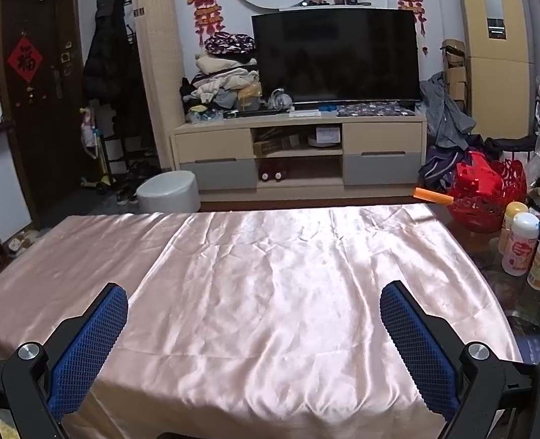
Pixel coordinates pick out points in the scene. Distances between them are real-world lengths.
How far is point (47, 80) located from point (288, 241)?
252.8 cm

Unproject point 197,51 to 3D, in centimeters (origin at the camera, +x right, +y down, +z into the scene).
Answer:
(-51.5, -120.9, 199.5)

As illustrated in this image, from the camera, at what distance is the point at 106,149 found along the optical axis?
2.183 metres

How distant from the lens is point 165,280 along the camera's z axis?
0.547 m

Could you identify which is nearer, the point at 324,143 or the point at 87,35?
the point at 324,143

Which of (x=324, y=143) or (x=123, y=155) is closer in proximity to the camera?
(x=324, y=143)

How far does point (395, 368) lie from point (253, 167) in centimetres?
156.6

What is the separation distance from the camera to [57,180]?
2.175 m

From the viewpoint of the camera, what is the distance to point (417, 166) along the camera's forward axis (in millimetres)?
1639

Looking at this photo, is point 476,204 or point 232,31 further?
point 232,31

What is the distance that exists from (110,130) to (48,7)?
1.329 meters

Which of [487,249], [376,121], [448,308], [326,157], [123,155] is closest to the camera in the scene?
[448,308]

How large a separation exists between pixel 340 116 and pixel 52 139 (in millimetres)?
2215

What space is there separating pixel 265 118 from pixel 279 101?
0.180m

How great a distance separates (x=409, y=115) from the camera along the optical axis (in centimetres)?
154.4

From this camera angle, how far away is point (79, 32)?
1.942 metres

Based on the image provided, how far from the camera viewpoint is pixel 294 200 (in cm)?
185.2

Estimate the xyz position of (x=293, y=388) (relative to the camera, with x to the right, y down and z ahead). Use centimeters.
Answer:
(3.0, 19.9, 33.2)

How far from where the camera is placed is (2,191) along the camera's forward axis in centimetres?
140.2

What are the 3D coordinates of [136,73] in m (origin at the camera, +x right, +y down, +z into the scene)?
(-0.932, -1.017, 1.887)

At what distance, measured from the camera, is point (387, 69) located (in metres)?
1.776

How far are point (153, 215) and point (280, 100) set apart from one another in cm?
132.3

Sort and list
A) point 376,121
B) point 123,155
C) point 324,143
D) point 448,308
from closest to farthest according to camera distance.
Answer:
point 448,308 < point 376,121 < point 324,143 < point 123,155
